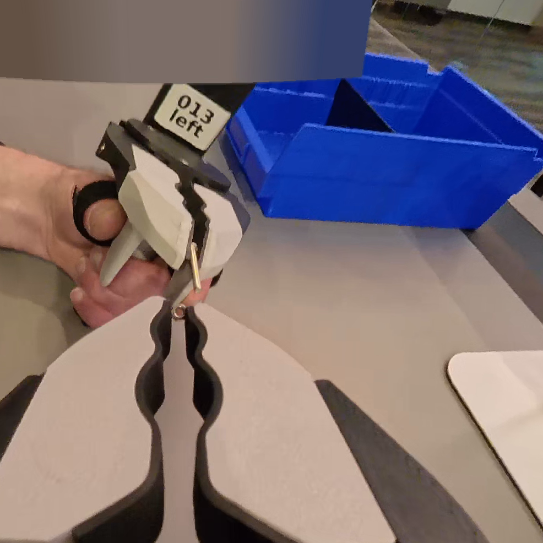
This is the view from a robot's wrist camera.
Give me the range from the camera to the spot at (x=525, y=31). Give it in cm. 576.5 cm
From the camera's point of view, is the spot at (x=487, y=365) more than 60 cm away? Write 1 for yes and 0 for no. 0
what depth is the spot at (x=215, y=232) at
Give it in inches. 7.5 in
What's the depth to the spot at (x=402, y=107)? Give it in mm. 664 mm
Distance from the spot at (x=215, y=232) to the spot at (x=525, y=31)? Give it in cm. 658.2 cm
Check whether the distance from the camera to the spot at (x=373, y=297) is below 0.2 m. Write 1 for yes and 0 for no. 0
